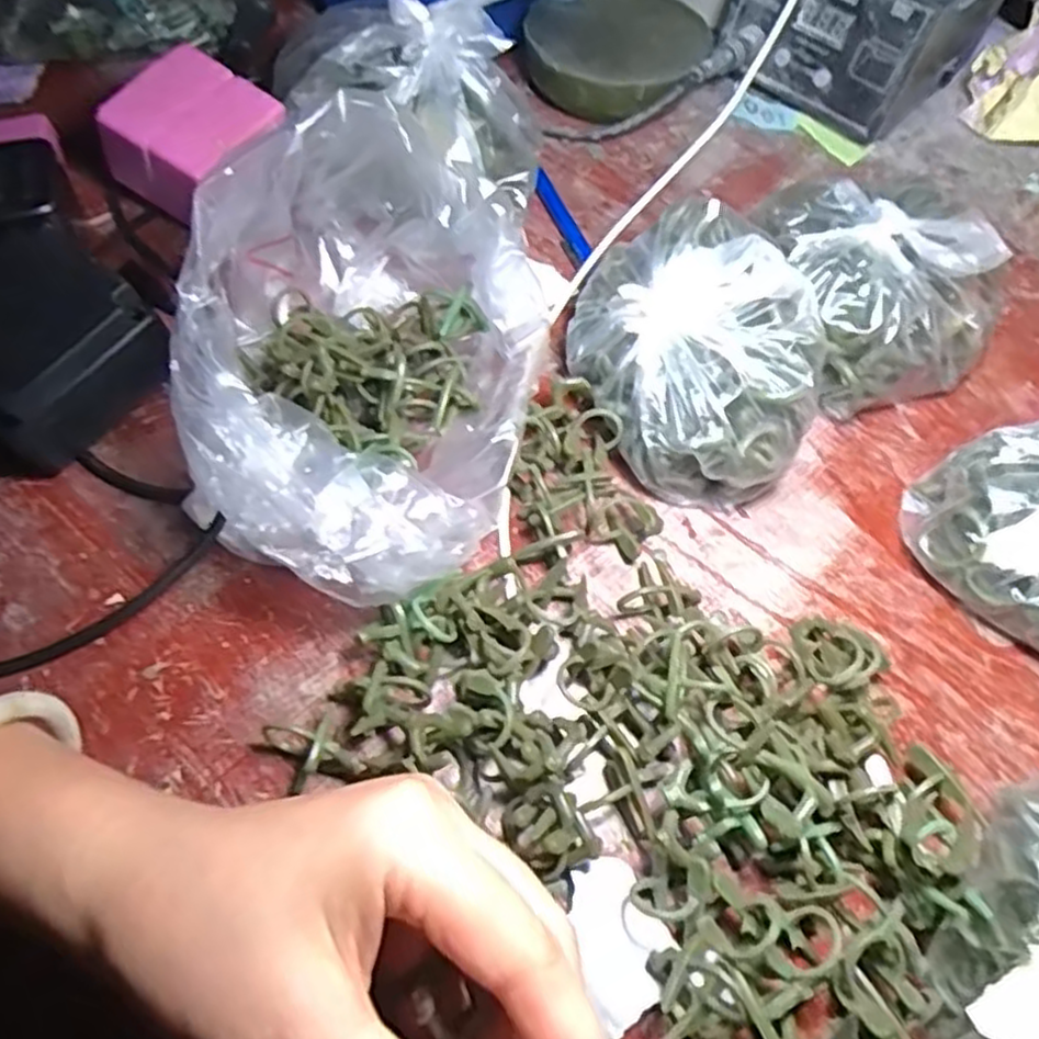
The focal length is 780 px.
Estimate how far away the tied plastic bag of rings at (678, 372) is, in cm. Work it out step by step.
Edges: (615, 247), (773, 486)
True size ≈ 12.5 cm
Size in pixels = √((773 − 615)² + (486 − 247)²) = 287 px
Depth = focal length × true size ÷ size in pixels = 780 × 12.5 ÷ 287 = 34.0 cm
